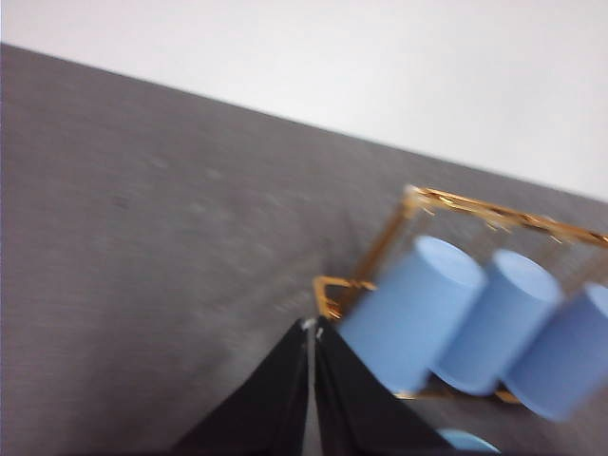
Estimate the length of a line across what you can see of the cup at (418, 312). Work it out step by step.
Real span ≈ 7.2 cm
Edges: (380, 277), (449, 341)
Span in pixels = √((449 − 380)² + (341 − 277)²) = 94 px
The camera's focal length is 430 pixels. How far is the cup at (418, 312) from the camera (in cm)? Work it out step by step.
Distance from the camera = focal length × real span / span in pixels = 430 × 7.2 / 94 = 32.9 cm
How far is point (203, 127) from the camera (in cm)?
62.0
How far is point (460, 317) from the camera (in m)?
0.330
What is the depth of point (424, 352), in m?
0.332
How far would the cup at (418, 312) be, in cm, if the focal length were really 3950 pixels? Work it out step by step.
Distance from the camera = focal length × real span / span in pixels = 3950 × 7.2 / 94 = 302.6 cm
